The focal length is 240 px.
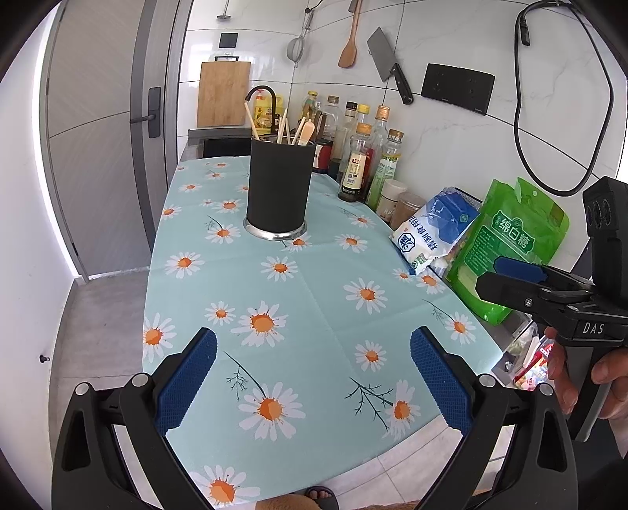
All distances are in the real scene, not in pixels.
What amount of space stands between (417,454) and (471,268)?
40.39 inches

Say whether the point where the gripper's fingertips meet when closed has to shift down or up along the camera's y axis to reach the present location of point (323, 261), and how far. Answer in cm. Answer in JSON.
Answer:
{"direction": "up", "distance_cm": 3.6}

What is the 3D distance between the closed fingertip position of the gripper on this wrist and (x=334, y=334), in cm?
15.8

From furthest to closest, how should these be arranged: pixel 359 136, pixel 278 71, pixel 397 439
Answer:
1. pixel 278 71
2. pixel 359 136
3. pixel 397 439

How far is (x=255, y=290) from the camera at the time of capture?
313 millimetres

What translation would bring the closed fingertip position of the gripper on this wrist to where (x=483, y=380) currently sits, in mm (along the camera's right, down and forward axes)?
(61, 8, -66)

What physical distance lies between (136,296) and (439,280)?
160.7 cm

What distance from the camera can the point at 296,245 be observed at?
40.6 centimetres

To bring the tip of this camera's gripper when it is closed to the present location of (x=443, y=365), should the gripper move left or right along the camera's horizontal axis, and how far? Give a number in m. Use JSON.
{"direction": "right", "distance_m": 0.050}

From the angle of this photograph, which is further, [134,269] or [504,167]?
[134,269]

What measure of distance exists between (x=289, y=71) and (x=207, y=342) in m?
1.375

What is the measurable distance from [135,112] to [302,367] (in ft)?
4.493

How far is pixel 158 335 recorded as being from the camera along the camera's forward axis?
0.747ft

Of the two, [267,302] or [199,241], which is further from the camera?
[199,241]

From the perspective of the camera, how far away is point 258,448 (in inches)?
6.41

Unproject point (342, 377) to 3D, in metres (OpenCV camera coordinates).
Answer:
(0.028, 0.122, 0.235)

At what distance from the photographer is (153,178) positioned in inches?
42.19

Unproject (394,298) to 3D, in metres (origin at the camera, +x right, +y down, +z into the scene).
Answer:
(0.117, 0.053, 0.344)

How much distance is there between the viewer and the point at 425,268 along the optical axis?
1.325ft

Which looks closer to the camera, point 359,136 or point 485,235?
point 485,235

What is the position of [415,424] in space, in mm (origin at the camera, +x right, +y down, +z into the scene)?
(104, 169, 196)

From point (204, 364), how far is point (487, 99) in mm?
524

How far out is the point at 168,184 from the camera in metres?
1.140

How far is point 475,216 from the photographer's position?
332mm

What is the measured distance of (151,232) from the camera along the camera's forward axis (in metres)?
1.265

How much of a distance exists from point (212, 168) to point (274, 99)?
0.575m

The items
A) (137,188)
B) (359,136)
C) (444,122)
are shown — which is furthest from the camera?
(137,188)
